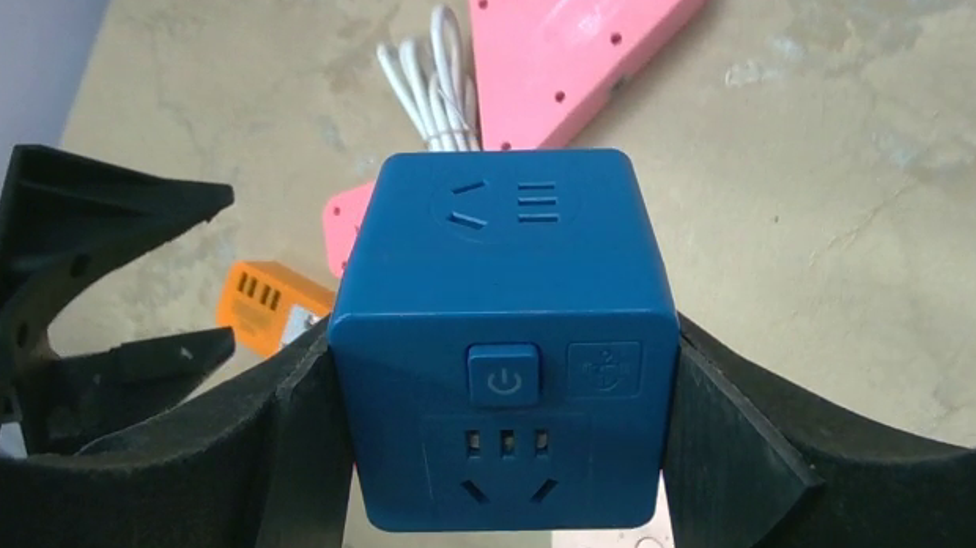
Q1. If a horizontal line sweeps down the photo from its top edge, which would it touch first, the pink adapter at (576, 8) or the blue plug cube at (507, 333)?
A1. the pink adapter

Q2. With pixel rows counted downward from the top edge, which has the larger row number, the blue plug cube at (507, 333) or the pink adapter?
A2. the blue plug cube

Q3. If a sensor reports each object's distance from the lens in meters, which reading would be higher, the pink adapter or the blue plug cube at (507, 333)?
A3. the pink adapter

